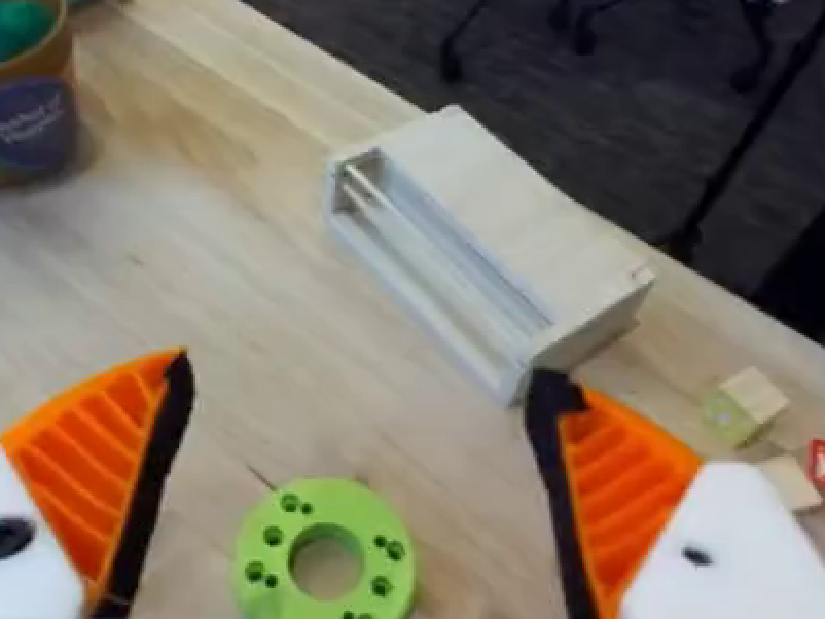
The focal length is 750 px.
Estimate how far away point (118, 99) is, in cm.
57.0
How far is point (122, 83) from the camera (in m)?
0.581
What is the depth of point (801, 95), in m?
2.218
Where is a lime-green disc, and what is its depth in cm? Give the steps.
Pixel: (324, 506)
Edges: (239, 532), (414, 586)
Size in the image = √((414 − 239)² + (586 − 532)²) = 183 px
Actual size ≈ 8.8 cm
Depth = focal length × actual size / size in the image = 750 × 8.8 / 183 = 36.1 cm
